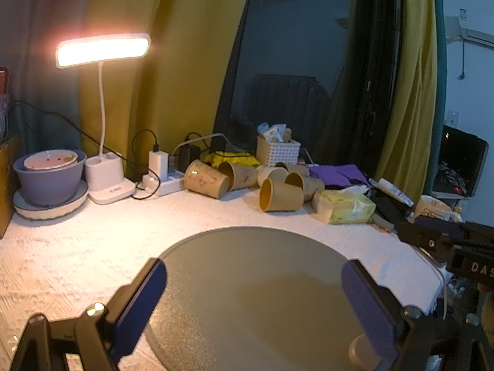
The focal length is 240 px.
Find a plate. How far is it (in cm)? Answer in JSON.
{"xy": [47, 210], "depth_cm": 29.8}
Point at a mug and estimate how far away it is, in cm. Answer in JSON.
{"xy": [429, 207], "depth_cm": 45.5}
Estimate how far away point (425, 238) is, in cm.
16.0
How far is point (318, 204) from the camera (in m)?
0.514
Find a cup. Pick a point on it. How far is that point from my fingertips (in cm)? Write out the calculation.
Where the fingertips would meet: at (251, 261), depth ≈ 13.1 cm
Cup: at (202, 179), depth ≈ 50.2 cm
Forward = object depth − fingertip depth = 50.2 − 13.1 = 37.1 cm
Right of the fingertips ≈ -10.5 cm
Down from the fingertips ≈ -7.7 cm
Distance = √(forward² + right² + down²) = √(37.1² + (-10.5)² + (-7.7)²) = 39.3 cm
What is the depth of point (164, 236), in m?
0.361
